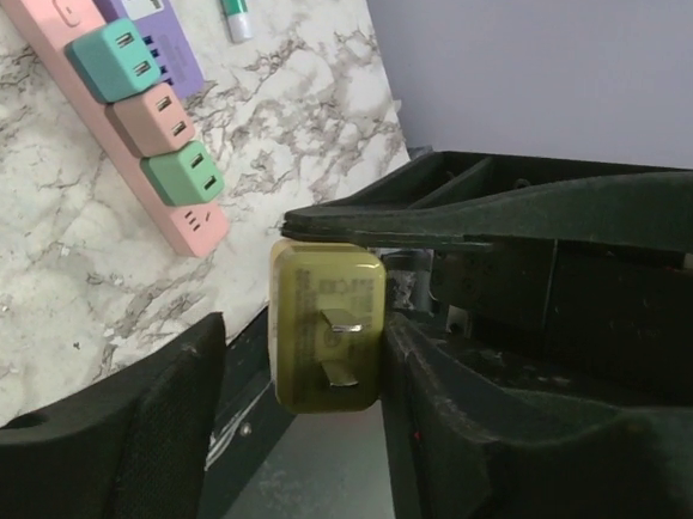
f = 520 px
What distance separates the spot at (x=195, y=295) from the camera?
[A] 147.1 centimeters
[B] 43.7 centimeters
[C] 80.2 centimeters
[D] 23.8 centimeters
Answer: B
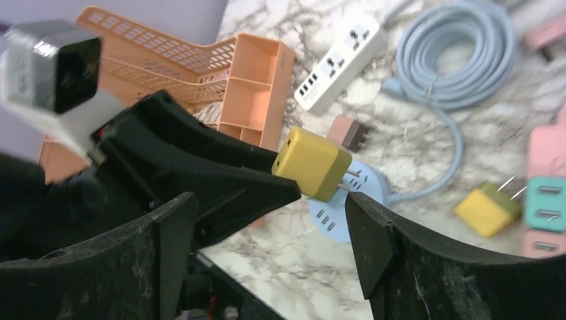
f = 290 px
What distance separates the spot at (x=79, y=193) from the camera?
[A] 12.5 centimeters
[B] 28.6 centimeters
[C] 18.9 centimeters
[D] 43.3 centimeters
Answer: C
